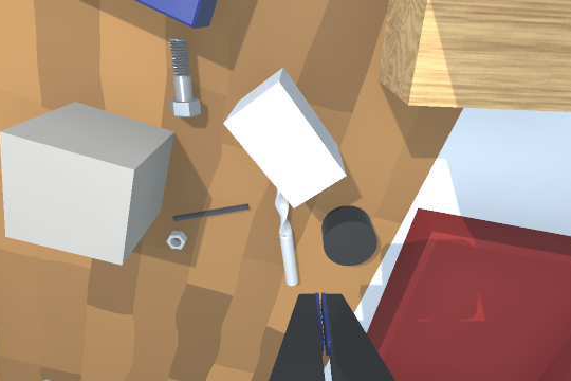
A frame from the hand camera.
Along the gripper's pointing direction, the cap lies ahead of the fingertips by 80 millimeters.
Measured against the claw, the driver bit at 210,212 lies left.
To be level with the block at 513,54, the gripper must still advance 46 millimeters.
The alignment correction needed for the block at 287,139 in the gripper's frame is 9 millimeters to the left and 28 millimeters up.
